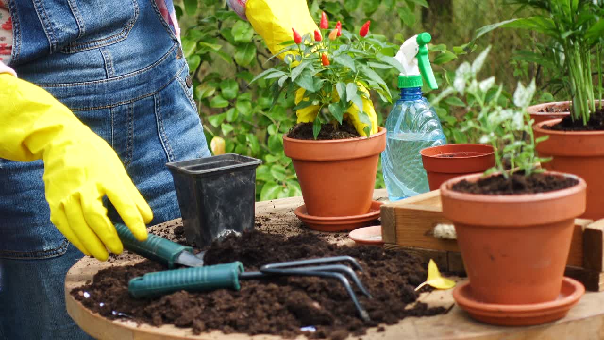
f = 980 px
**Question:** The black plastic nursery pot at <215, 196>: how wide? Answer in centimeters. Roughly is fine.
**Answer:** Roughly 13 cm.

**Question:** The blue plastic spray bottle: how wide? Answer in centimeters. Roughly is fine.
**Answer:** Roughly 9 cm.

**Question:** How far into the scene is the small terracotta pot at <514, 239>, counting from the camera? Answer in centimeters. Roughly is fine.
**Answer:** It's roughly 101 cm from the lens.

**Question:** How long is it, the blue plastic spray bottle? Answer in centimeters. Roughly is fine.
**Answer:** I make the blue plastic spray bottle about 28 cm.

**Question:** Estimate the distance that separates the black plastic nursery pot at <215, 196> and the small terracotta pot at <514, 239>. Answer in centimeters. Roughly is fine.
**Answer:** Around 45 cm, point to point.

